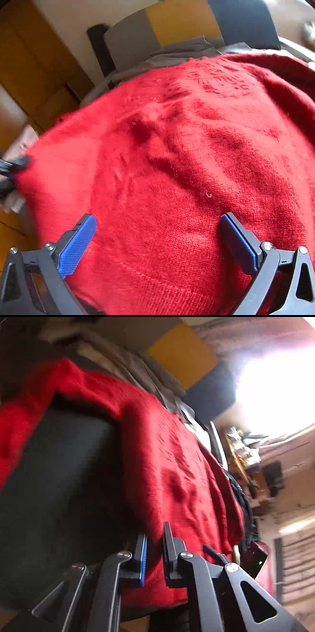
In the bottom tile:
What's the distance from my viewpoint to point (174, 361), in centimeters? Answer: approx. 72.9 centimeters
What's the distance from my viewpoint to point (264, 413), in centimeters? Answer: approx. 122.9 centimeters
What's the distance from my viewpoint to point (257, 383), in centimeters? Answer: approx. 94.5 centimeters
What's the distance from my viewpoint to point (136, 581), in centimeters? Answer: approx. 6.4 centimeters
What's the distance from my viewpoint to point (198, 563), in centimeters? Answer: approx. 6.7 centimeters
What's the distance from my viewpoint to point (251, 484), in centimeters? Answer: approx. 172.6 centimeters
